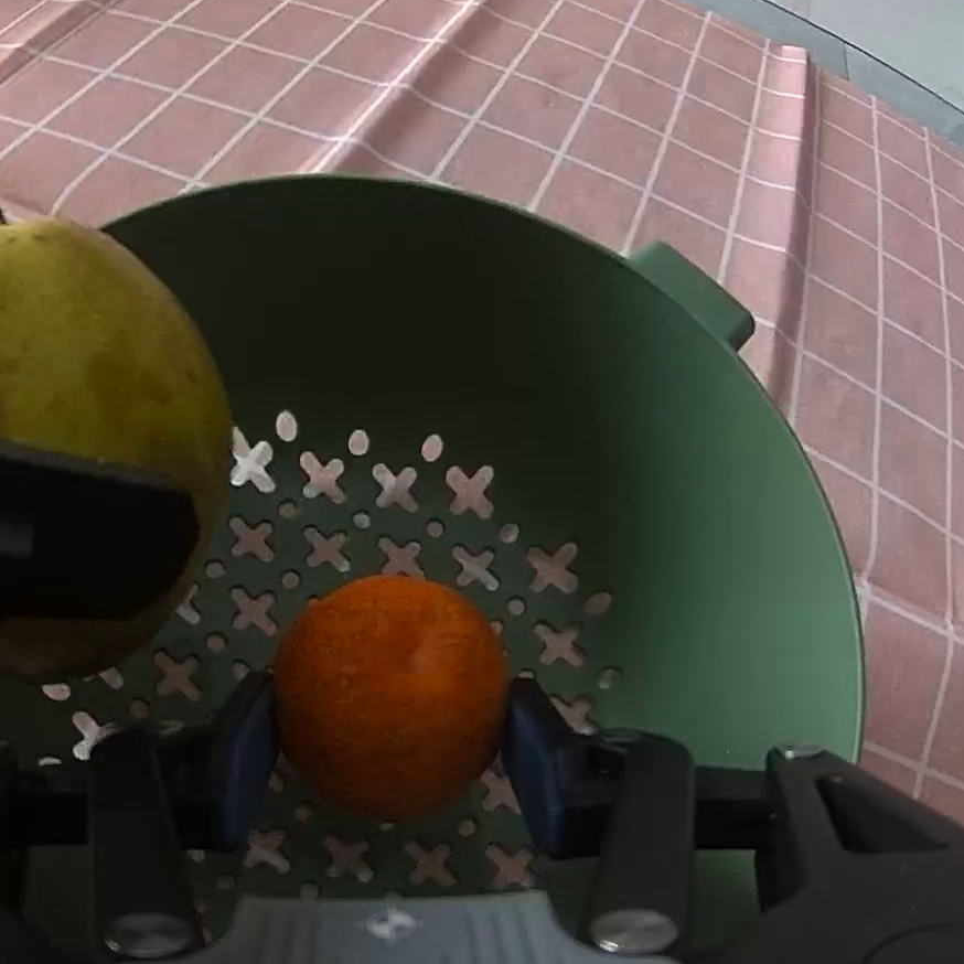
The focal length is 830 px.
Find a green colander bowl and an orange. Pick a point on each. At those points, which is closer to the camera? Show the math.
Green colander bowl: at (684, 420), depth ≈ 18.0 cm
Orange: at (393, 691), depth ≈ 12.6 cm
Compare the depths: 12.6 < 18.0
Answer: orange
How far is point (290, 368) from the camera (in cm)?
21.5
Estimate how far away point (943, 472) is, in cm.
26.8
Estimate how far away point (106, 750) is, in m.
0.09
